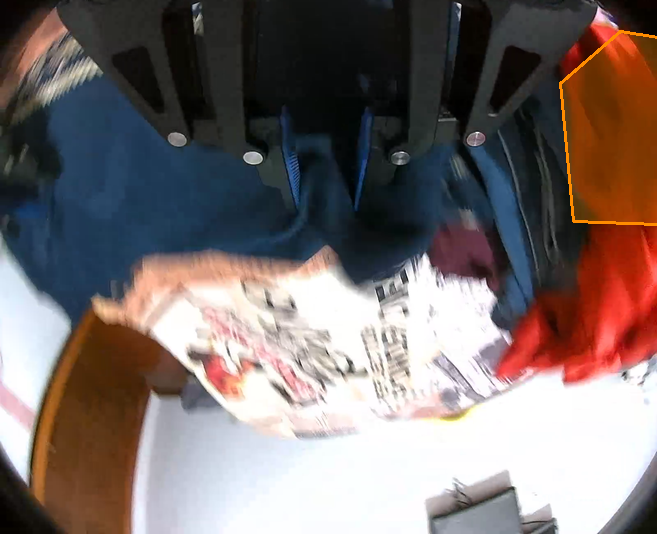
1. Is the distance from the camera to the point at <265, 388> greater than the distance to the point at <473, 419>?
nope
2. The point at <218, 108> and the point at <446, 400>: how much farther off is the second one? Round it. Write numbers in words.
fifteen inches
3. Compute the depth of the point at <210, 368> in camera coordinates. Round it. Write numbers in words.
seventeen inches
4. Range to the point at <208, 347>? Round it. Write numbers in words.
fifteen inches
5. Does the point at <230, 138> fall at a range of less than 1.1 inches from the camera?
nope
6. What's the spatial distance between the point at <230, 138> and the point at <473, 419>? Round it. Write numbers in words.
fifty inches
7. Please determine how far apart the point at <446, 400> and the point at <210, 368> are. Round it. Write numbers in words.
nineteen inches
